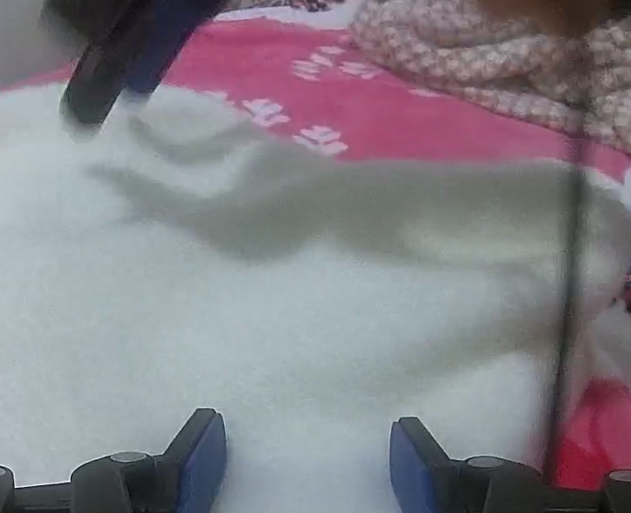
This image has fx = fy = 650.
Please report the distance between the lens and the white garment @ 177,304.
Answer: 182 mm
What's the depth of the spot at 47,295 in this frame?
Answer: 179 mm
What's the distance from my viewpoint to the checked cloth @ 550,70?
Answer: 444 mm
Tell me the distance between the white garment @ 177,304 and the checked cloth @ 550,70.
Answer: 368 mm
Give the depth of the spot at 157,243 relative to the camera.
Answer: 201 mm
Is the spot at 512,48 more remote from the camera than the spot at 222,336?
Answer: yes
